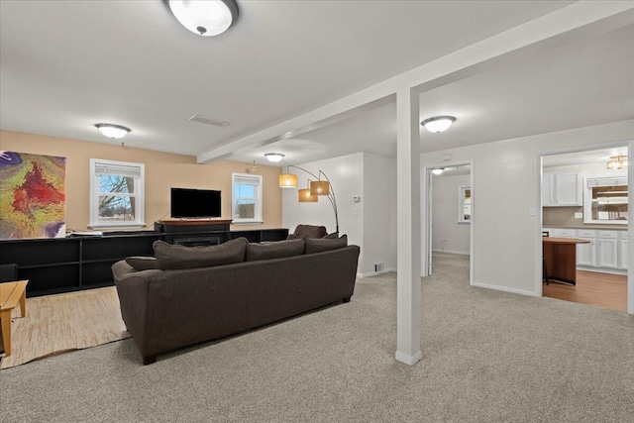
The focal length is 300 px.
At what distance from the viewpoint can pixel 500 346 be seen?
2740mm

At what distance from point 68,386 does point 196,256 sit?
1.20m

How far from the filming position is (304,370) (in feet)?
7.53

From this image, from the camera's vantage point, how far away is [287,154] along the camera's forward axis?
244 inches

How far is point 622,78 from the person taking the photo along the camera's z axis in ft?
8.79

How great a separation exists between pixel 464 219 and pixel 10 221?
9864 mm

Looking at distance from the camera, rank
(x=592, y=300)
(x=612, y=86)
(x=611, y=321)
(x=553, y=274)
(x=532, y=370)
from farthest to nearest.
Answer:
(x=553, y=274)
(x=592, y=300)
(x=611, y=321)
(x=612, y=86)
(x=532, y=370)

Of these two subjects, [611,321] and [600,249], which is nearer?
[611,321]

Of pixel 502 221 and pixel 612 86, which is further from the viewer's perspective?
pixel 502 221

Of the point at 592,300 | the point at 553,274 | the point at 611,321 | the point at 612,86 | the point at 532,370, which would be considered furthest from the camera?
the point at 553,274

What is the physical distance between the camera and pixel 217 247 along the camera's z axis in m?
2.88

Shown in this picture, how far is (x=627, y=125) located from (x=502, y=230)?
6.49 ft

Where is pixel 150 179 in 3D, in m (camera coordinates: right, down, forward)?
(-3.27, -0.62, 5.83)

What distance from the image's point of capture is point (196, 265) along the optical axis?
2.67 meters

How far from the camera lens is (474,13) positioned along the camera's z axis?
6.04 feet

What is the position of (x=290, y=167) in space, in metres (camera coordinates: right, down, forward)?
(-0.67, -1.11, 7.60)

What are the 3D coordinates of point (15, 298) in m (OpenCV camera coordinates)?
(-2.75, 0.79, 2.72)

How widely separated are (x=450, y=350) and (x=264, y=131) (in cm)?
353

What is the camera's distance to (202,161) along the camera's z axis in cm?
620

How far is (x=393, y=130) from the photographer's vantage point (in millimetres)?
4402

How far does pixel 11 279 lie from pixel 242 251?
3.20 metres

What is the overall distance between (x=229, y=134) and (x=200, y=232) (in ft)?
7.10
